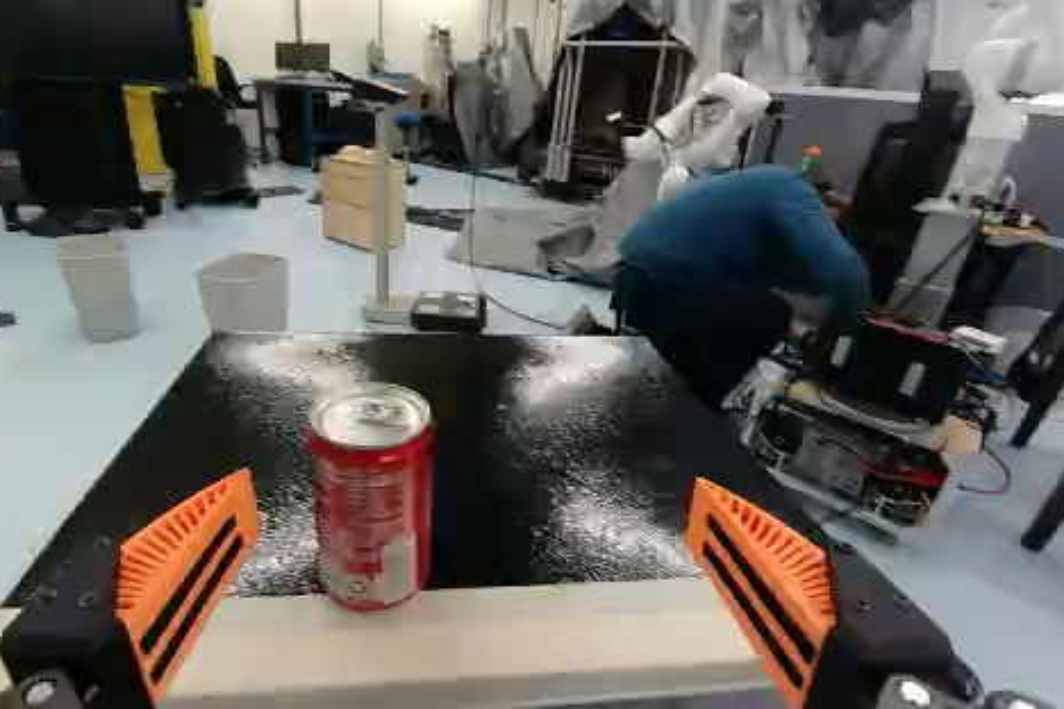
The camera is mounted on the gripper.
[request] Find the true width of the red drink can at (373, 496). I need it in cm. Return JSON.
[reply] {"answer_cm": 5.7}
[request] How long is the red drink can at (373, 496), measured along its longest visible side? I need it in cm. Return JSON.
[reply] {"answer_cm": 11.7}
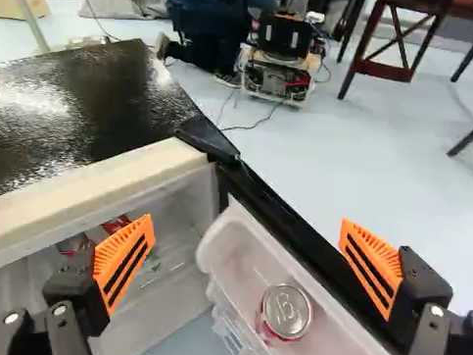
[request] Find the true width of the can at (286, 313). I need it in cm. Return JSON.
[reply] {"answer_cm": 5.4}
